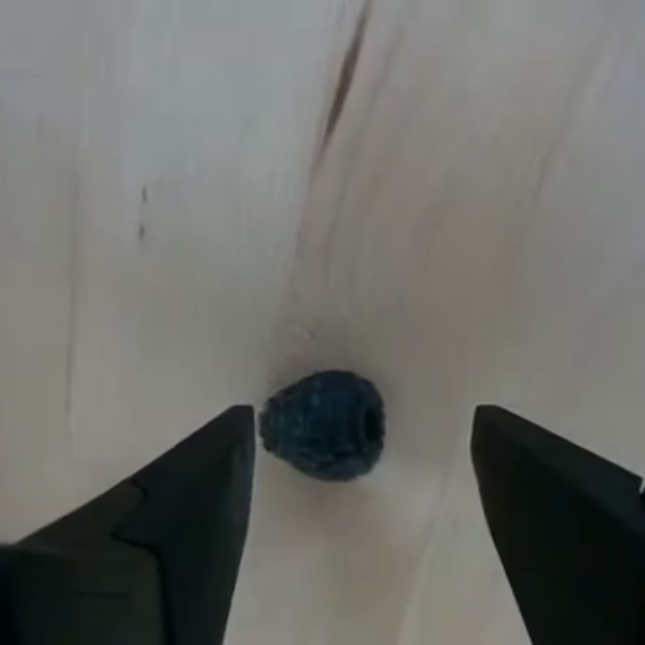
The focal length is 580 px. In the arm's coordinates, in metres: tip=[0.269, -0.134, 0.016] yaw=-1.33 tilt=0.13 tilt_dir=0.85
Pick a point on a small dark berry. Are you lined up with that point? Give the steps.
Small dark berry: at (323, 425)
Spot straight below the gripper: (348, 412)
Error right in the image ≈ -0.005 m
Error up in the image ≈ -0.002 m
Image right, in the arm's axes = (cos(yaw), sin(yaw)) = (cos(-1.33), sin(-1.33)) = (0.238, -0.971)
Image up, in the arm's axes = (-sin(yaw), cos(yaw)) = (0.971, 0.238)
Move = error right × image right + error up × image up = -0.005 × (0.238, -0.971) + (-0.002) × (0.971, 0.238) = (-0.003, 0.004) m
New position = tip + move = (0.269, -0.134) + (-0.003, 0.004) = (0.266, -0.130) m
Length of the move = √((-0.003)² + 0.004²) = 0.005 m
Lined up (within 0.02 m)? 0.005 < 0.02, so yes
